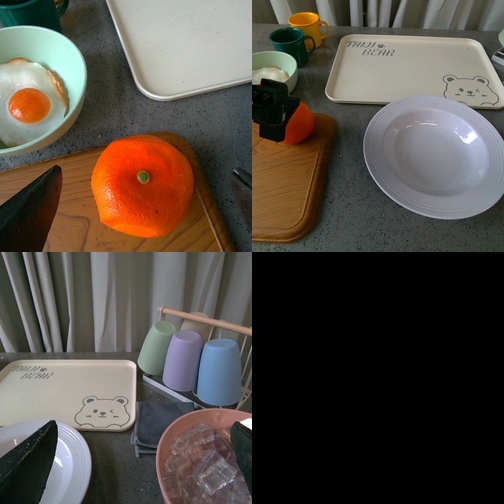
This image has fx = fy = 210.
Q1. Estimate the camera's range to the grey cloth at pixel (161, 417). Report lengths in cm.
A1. roughly 41.6 cm

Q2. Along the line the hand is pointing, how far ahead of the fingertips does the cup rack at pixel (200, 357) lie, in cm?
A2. roughly 28.1 cm

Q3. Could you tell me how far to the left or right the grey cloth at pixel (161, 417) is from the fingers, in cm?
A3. 5.9 cm right

